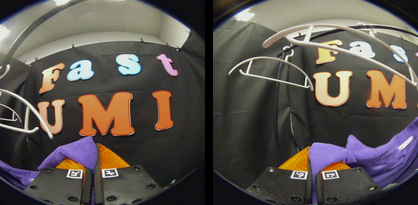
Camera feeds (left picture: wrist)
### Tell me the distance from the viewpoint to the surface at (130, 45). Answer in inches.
29

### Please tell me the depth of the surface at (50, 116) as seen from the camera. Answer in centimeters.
68

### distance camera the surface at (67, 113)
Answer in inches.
25

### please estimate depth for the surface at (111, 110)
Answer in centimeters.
59

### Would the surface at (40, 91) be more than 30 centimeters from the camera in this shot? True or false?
true

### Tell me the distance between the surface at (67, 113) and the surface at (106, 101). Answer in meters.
0.31

